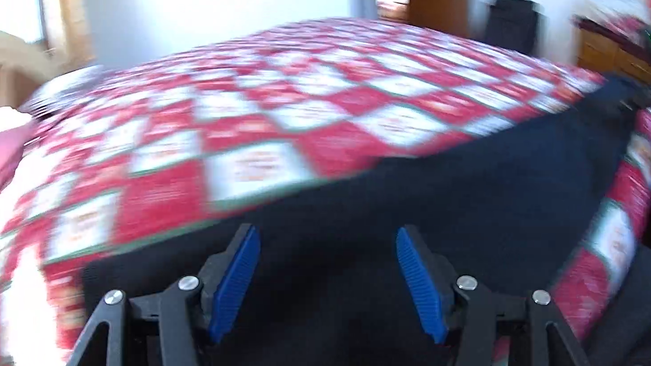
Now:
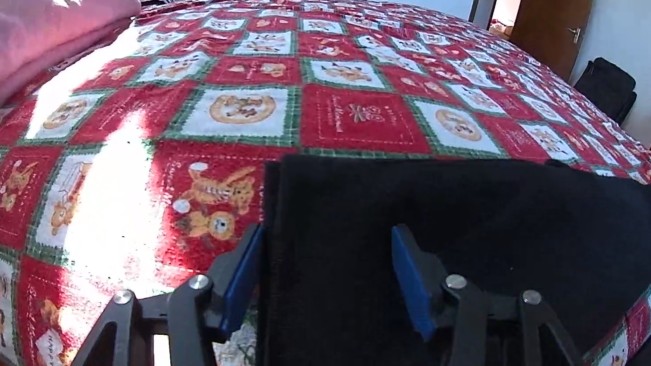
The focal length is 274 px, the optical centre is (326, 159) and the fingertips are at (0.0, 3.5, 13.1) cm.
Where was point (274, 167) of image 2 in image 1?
[83, 275]
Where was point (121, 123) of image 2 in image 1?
[19, 260]
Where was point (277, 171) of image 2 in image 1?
[84, 278]
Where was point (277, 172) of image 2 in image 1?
[84, 279]
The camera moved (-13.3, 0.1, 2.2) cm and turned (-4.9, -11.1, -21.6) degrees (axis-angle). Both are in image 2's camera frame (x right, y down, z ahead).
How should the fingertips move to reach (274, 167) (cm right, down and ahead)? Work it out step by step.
Same point in image 1: (83, 275)
Lens distortion: too large to triangulate
Depth by eye: about 14.7 cm
Right of the camera = (x - centre x) * depth / focal length = (274 - 326) * 14.7 / 274 = -2.8 cm
Down from the camera = (y - centre y) * depth / focal length = (167 - 159) * 14.7 / 274 = 0.4 cm
Offset = (right, down, depth) - fingertips = (-2.8, 0.4, 14.7) - (0.0, 3.5, 13.1) = (-2.8, -3.1, 1.6) cm
Between the fingers? no
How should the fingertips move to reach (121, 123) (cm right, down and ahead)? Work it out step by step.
Same point in image 1: (19, 260)
Lens distortion: too large to triangulate
Depth by eye: about 17.1 cm
Right of the camera: about -16.2 cm
Down from the camera: about -2.8 cm
Offset = (right, down, depth) - fingertips = (-16.2, -2.8, 17.1) - (0.0, 3.5, 13.1) = (-16.2, -6.3, 4.0) cm
Between the fingers? no
